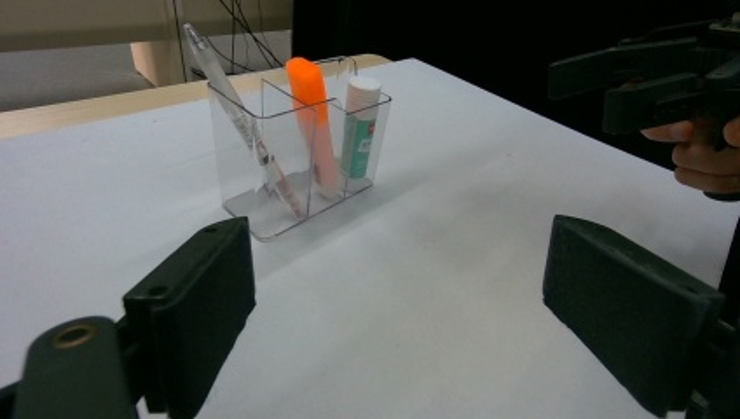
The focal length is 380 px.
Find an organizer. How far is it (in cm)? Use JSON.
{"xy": [311, 145], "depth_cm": 25.9}
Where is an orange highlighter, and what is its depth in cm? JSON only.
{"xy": [304, 70], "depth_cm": 24.1}
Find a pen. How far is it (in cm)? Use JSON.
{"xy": [243, 119], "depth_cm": 22.7}
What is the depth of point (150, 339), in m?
0.064
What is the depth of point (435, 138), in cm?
45.5
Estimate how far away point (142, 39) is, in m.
1.456
